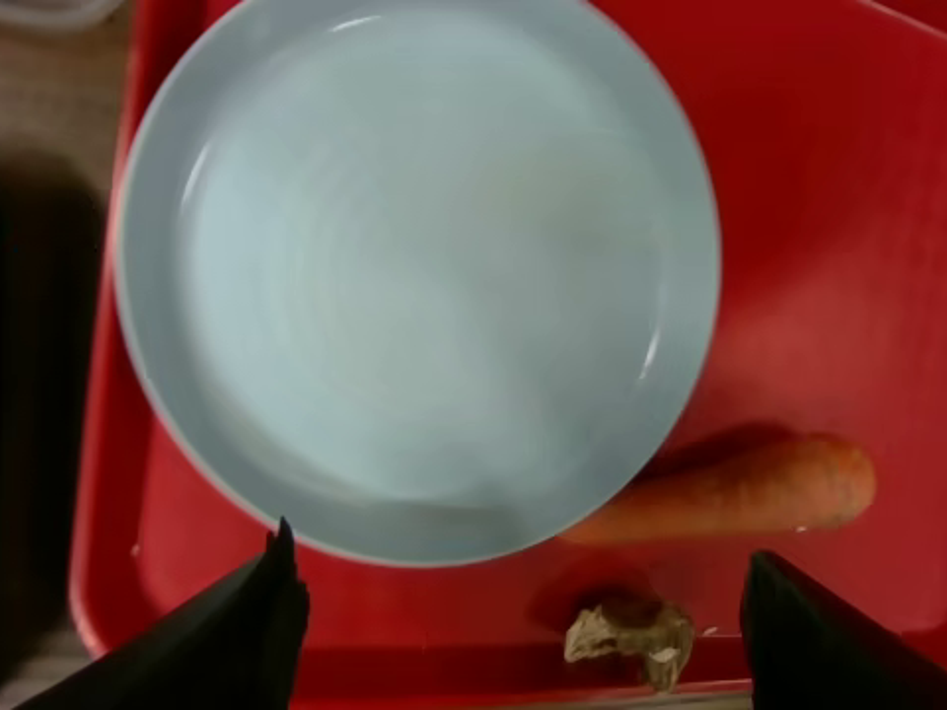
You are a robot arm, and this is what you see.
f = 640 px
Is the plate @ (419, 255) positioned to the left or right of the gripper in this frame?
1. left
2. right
1
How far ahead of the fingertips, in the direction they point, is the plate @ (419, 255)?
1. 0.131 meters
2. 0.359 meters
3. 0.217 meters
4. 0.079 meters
1
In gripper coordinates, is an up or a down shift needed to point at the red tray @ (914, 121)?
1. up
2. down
1
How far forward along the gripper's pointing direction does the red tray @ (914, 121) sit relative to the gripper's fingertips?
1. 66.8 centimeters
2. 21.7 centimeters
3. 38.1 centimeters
2
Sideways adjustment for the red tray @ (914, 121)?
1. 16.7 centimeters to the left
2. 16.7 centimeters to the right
2
